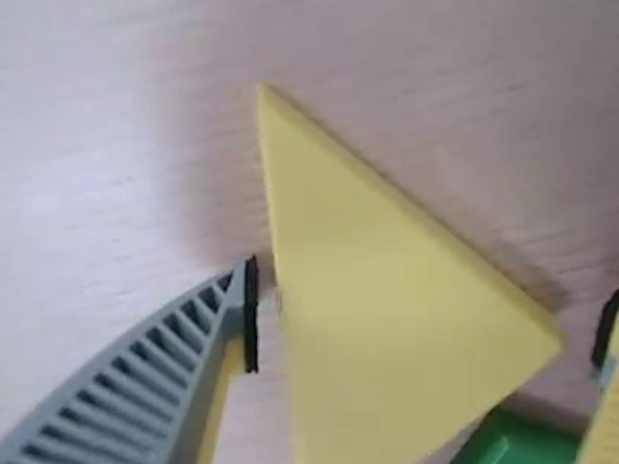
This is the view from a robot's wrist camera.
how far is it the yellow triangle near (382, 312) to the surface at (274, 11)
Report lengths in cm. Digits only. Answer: 5.4
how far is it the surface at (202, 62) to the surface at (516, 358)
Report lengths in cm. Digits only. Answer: 7.2
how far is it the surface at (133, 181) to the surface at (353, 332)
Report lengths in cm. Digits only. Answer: 4.5
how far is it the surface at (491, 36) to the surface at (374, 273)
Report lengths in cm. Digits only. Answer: 4.2
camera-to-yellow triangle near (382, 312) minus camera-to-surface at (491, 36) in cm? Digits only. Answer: 2.2
